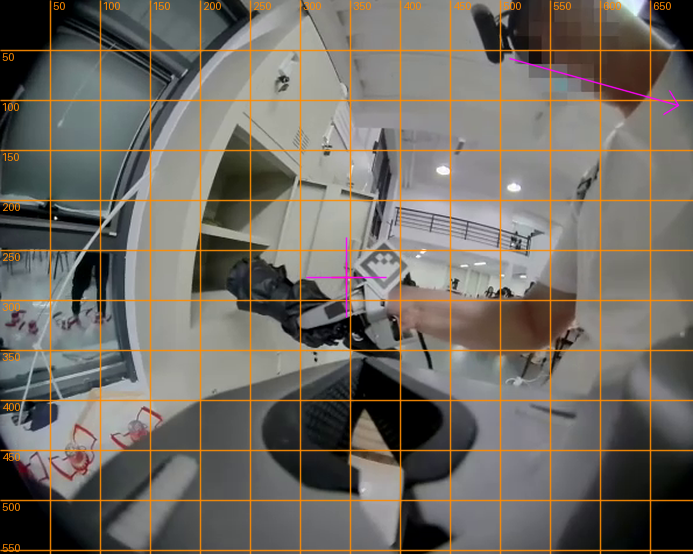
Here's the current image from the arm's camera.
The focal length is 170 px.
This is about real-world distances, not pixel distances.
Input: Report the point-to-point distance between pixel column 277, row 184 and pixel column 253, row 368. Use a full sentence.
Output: The real-world distance between pixel column 277, row 184 and pixel column 253, row 368 is approximately 23.4 in.
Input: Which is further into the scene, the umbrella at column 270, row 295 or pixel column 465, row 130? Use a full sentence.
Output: Of the umbrella at column 270, row 295 and pixel column 465, row 130, the one with the larger depth is pixel column 465, row 130.
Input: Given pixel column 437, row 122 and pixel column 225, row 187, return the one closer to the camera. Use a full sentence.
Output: Of pixel column 225, row 187 and pixel column 437, row 122, the one nearer the lens is pixel column 225, row 187.
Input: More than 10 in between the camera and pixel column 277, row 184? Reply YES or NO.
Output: YES
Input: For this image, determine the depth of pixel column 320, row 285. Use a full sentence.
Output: From the look of it, pixel column 320, row 285 is 20.6 in from the camera.
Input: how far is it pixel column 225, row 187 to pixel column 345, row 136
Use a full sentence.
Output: The segment joining pixel column 225, row 187 and pixel column 345, row 136 has a length of 22.2 in.
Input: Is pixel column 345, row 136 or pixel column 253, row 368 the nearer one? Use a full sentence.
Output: Of pixel column 345, row 136 and pixel column 253, row 368, the camera is closer to pixel column 253, row 368.
